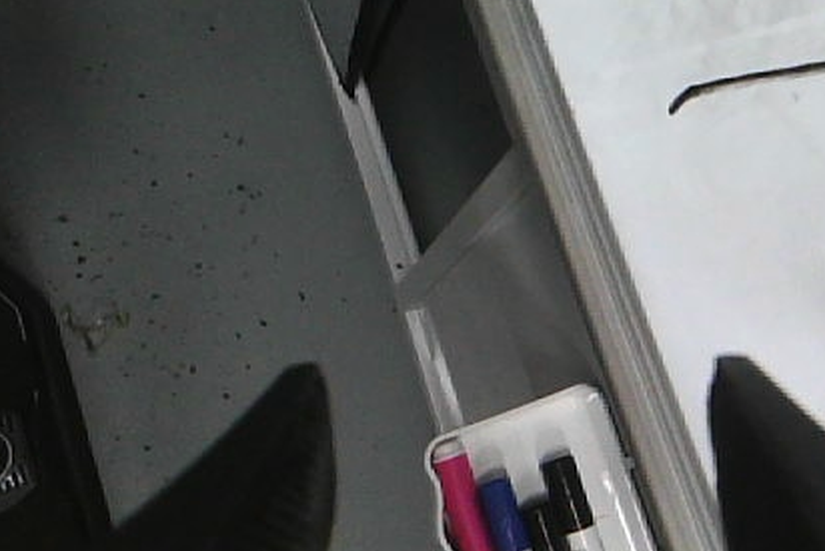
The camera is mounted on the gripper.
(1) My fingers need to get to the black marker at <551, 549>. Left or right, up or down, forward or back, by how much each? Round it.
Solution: Travel 0.01 meters right, 0.23 meters down and 0.24 meters forward.
